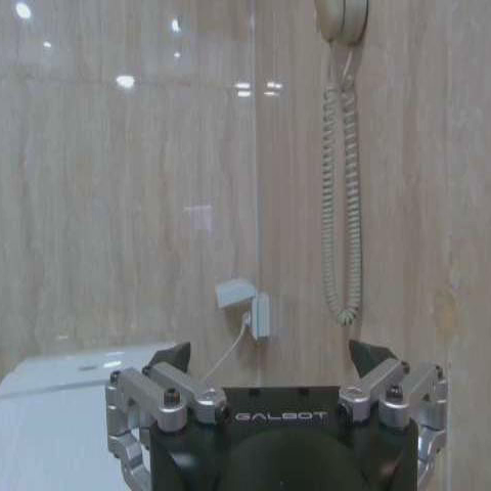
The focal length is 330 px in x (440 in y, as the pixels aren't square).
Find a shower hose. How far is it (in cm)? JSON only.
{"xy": [339, 94], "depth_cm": 44.4}
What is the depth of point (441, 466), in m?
0.283
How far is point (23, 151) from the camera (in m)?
0.900
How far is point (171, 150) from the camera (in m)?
0.972
